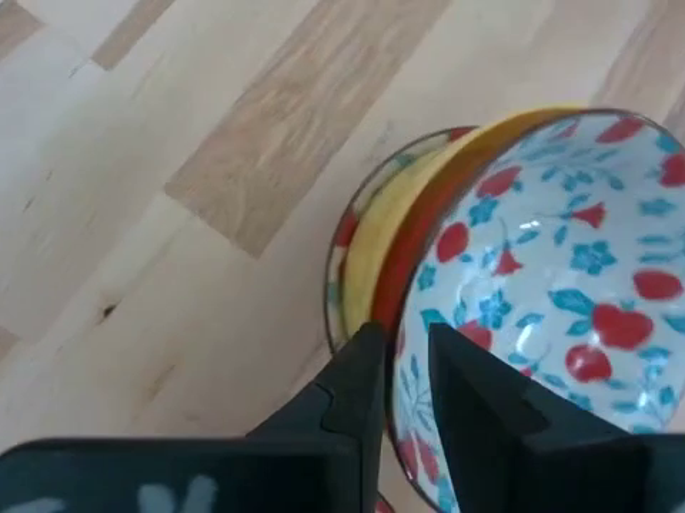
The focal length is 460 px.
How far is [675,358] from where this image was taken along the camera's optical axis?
146 millimetres

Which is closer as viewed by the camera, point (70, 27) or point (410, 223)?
point (410, 223)

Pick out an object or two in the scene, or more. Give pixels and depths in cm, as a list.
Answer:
- top floral bowl [552,271]: 16.8 cm

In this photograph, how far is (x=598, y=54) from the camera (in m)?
0.239

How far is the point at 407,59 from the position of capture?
215mm

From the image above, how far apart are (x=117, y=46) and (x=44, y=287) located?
0.098 m

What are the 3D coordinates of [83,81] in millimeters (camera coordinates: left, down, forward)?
(101, -68, 185)

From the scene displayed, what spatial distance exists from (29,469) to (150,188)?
16.5cm

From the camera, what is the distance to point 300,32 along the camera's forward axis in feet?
0.672

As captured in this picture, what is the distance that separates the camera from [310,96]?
8.03 inches

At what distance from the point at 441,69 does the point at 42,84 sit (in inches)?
6.59

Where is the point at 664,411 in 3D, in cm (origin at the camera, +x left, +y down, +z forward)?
(-10.4, 5.0, 14.3)

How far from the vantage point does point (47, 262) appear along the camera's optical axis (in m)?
0.178

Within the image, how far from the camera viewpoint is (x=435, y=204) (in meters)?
0.107

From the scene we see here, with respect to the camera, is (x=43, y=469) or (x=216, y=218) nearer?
(x=43, y=469)

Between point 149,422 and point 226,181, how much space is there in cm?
10.0

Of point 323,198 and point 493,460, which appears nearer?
point 493,460

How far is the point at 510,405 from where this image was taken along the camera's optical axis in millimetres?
66
